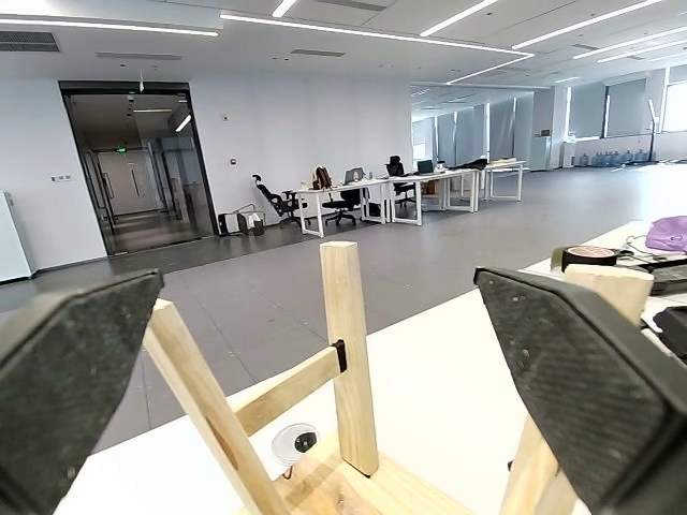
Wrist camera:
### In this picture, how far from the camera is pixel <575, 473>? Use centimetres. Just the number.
6.1

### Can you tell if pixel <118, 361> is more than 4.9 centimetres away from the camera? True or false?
True

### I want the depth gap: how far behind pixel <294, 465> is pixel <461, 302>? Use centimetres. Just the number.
40.9

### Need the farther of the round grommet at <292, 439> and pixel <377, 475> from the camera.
round grommet at <292, 439>

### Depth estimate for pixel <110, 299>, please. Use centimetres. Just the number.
7.3

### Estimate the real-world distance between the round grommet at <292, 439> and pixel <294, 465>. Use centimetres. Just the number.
7.4

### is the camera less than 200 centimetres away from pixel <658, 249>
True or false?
True

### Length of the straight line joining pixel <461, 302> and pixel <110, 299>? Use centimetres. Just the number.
73.7

